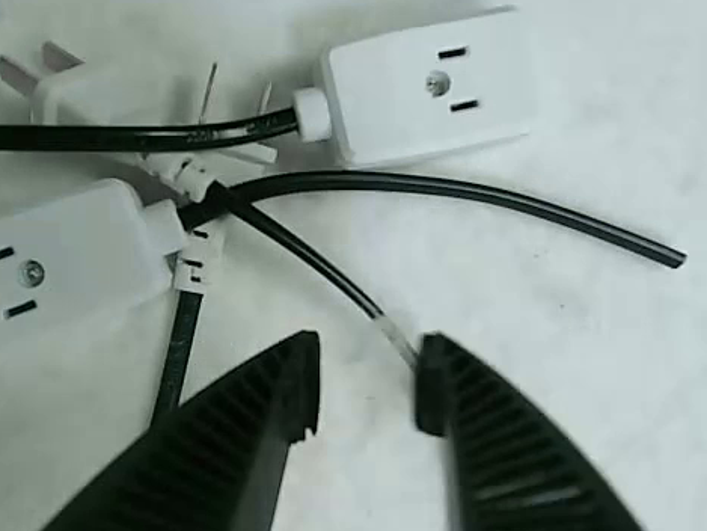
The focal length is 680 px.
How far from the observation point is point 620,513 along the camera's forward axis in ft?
0.285

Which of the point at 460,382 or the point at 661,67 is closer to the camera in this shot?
the point at 460,382

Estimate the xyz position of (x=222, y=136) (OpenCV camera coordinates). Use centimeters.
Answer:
(-2.9, -2.9, 15.3)

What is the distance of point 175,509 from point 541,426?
55 millimetres

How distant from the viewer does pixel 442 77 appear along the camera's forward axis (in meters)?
0.156

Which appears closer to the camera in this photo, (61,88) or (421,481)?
(61,88)

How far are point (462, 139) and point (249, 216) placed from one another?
0.052m

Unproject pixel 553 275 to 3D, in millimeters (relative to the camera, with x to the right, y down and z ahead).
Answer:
(52, 3, 178)

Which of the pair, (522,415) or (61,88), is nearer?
(522,415)

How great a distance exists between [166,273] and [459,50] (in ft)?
0.273

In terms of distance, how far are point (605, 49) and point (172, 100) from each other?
11.2 cm

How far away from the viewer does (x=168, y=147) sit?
150 millimetres

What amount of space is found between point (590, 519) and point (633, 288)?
10.8cm

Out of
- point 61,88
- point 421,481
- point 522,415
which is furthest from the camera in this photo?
point 421,481

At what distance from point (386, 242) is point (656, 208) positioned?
2.86 inches

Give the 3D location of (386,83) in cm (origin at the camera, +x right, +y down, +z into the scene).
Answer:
(0.7, -4.1, 15.3)

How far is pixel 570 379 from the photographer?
0.585 feet

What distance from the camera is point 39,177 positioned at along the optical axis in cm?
16.3

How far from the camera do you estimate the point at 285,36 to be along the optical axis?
0.170 m

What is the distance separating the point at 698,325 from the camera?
183 mm

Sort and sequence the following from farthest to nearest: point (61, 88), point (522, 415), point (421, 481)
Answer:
point (421, 481) → point (61, 88) → point (522, 415)

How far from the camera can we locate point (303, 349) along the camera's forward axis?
0.129 metres

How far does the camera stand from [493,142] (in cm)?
16.2
